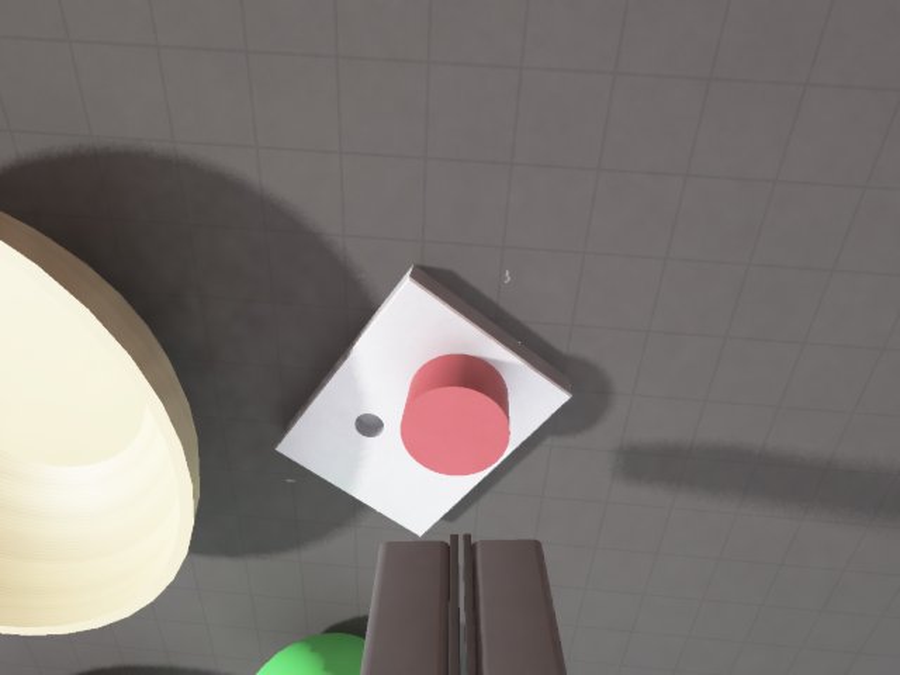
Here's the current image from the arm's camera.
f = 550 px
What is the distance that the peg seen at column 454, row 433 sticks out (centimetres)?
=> 1.4 cm
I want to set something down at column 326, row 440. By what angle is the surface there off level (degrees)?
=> 0°
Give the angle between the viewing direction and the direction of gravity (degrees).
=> 28°
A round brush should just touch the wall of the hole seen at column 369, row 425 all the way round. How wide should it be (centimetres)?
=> 0.7 cm
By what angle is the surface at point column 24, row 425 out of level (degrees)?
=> 0°
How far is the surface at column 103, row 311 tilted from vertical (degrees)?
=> 17°
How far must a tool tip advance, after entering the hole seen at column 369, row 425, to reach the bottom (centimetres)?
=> 0.5 cm
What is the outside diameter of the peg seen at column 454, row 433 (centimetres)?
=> 2.4 cm
